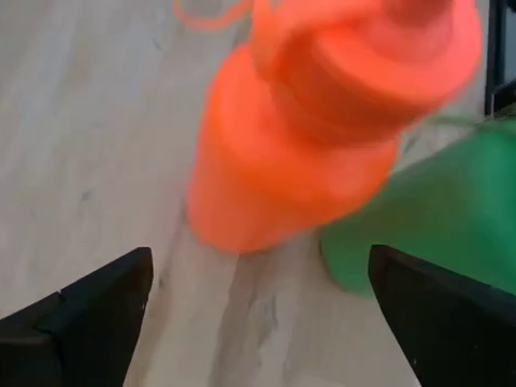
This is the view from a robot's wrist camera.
(1) Which word wrongly describes where the orange plastic squeeze bottle at pixel (x=346, y=66) is relative to the green bottle at pixel (x=470, y=210), left or right?
Solution: Right
(2) Poking the green bottle at pixel (x=470, y=210) so it drifts toward the orange plastic squeeze bottle at pixel (x=346, y=66): right or left side, as the camera sees it?
Solution: Right
(3) Sorting the green bottle at pixel (x=470, y=210) and the orange plastic squeeze bottle at pixel (x=346, y=66) by pixel row counted from the top, smallest first, which ends up first in the list: the green bottle at pixel (x=470, y=210) or the orange plastic squeeze bottle at pixel (x=346, y=66)?
Solution: The orange plastic squeeze bottle
